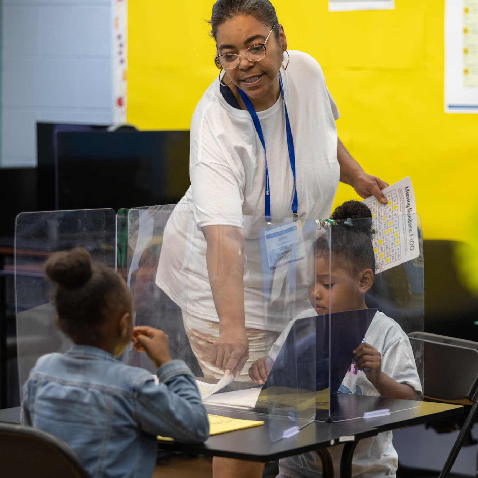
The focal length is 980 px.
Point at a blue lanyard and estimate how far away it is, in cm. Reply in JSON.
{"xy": [262, 140], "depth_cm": 230.6}
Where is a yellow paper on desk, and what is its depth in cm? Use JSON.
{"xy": [223, 425], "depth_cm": 192.5}
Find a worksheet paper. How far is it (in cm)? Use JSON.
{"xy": [394, 225], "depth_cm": 217.9}
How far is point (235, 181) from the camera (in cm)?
226.1
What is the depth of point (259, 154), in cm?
231.8
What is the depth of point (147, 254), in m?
2.229
